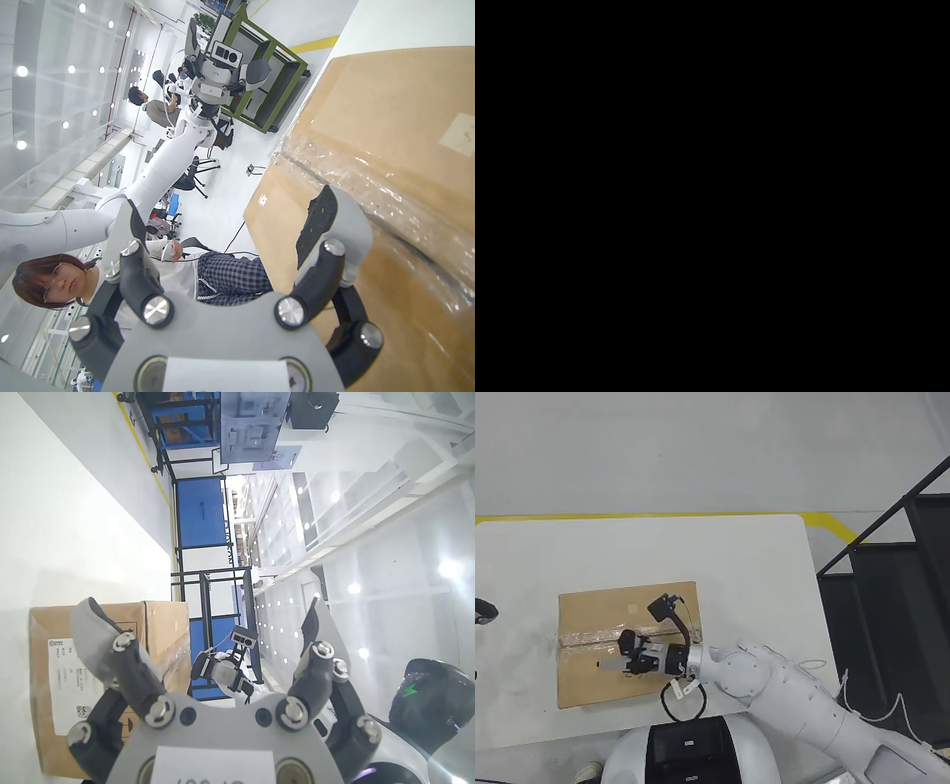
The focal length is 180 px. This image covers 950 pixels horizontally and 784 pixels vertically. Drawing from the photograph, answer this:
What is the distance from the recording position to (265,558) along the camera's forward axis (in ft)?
20.115

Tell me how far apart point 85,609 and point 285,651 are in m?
6.520

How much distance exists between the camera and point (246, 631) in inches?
17.51

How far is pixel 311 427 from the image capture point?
2443 mm

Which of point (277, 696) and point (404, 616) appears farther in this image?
point (404, 616)

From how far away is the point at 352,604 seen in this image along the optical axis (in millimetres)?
4405

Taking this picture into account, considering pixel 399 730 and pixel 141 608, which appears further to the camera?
pixel 399 730

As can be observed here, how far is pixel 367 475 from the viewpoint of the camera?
11.339 ft

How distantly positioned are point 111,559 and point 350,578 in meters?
5.257

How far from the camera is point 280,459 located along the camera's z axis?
3133mm

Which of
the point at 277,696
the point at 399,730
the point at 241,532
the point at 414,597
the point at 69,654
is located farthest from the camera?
the point at 241,532

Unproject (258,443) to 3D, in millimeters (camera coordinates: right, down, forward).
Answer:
(435, -2087, 2427)

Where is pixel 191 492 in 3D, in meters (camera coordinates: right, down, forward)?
(-0.732, -2.059, 3.670)

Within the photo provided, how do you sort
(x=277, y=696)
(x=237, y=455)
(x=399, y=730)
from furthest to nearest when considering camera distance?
1. (x=237, y=455)
2. (x=399, y=730)
3. (x=277, y=696)

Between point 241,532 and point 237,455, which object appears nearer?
point 237,455

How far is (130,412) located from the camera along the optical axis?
6.112ft

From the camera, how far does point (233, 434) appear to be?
7.464 feet

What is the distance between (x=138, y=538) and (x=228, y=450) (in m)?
2.704

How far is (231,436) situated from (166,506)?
148.6 centimetres

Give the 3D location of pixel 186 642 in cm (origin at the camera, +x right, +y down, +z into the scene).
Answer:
(-11.1, 14.4, 49.3)

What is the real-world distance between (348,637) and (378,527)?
8.975 ft

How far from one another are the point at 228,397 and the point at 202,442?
3.471ft

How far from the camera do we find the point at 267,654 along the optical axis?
255.08 inches
